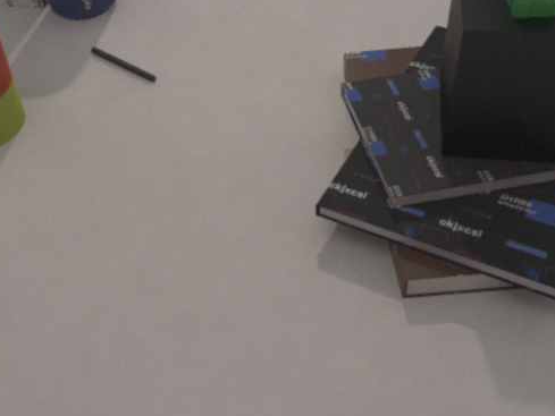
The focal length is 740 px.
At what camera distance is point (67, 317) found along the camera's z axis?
469 mm

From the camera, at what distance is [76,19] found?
713 millimetres

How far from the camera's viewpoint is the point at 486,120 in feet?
1.56

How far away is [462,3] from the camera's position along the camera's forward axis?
450 millimetres

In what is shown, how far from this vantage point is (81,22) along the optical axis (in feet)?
2.34

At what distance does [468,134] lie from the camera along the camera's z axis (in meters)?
0.48

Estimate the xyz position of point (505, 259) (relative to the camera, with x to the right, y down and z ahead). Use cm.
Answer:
(13.7, 3.1, 45.5)

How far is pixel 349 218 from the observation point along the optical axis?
488mm

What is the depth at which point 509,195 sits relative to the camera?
492 millimetres

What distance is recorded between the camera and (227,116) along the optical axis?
1.984 ft
